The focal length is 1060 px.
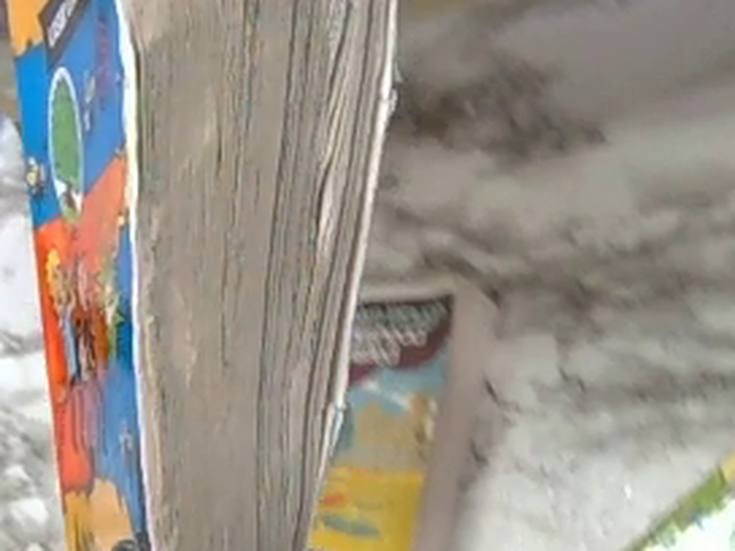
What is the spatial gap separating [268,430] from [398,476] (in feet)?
1.278

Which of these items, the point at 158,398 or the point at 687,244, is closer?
the point at 158,398

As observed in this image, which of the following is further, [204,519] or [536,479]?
[536,479]

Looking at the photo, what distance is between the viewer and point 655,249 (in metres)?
0.509

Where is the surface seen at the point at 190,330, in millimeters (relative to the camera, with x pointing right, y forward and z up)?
(-20, 117, -6)

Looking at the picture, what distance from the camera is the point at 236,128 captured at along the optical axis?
0.118 metres

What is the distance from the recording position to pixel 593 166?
0.548 metres

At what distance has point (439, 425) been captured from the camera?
1.646 ft

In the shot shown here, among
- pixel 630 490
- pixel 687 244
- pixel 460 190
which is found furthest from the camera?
pixel 460 190

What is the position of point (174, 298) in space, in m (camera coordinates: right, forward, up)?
(-0.021, 0.116, -0.003)

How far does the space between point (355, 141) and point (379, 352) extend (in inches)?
16.54

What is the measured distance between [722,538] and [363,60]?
343 millimetres

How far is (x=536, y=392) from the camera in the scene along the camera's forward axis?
0.511 meters

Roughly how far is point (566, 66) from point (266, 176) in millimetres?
488

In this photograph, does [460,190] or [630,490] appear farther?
[460,190]

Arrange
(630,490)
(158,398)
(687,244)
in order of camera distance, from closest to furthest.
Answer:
(158,398)
(630,490)
(687,244)

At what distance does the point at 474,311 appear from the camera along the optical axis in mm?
526

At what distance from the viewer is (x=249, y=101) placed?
0.119 metres

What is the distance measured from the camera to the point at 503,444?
510 millimetres

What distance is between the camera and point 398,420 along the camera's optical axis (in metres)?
0.516

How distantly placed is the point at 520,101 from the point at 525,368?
6.05 inches

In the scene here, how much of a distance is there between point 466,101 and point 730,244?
0.597 feet

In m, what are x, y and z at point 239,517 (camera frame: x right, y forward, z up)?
(-0.015, 0.120, -0.028)
